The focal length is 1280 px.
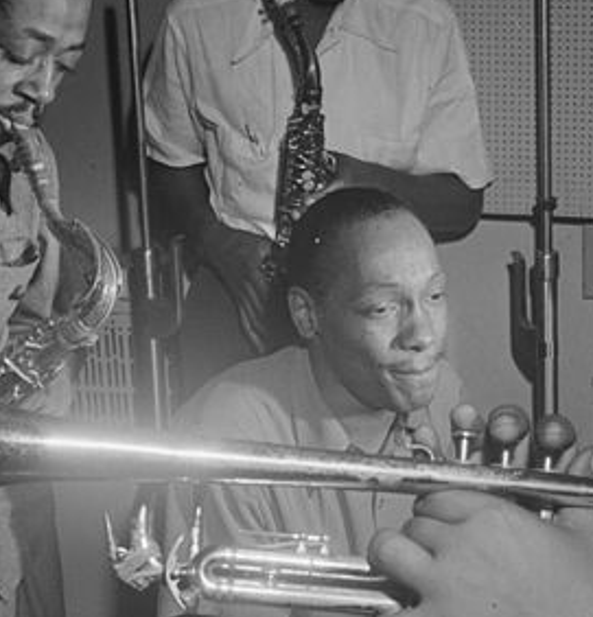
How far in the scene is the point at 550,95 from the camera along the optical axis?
3.38 m

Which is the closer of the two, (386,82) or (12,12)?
(12,12)

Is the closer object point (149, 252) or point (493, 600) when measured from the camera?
point (493, 600)

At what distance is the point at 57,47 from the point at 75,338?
2.53ft

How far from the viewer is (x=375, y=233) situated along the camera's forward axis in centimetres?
292

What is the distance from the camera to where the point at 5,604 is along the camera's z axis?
309cm

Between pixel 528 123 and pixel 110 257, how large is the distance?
1.16 m

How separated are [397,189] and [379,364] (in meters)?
0.60

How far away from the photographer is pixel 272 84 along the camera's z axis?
129 inches

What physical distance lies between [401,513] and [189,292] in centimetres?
92

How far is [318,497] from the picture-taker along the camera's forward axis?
2.83 metres

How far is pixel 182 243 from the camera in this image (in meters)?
3.45

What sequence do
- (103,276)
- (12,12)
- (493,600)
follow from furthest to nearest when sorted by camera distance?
(103,276)
(12,12)
(493,600)

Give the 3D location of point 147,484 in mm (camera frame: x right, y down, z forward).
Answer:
(-350, 418, 3120)

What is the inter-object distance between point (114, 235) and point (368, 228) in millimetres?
955

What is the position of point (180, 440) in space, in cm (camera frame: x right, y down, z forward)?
(-16, 19, 184)

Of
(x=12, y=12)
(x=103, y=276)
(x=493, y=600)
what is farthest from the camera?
(x=103, y=276)

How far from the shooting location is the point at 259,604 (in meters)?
2.37

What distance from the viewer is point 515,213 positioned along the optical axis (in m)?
3.49

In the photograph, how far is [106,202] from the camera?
11.9ft

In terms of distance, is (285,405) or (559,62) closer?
(285,405)

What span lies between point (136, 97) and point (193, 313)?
1.98 ft

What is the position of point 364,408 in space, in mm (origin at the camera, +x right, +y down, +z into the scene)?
(155, 226, 2922)
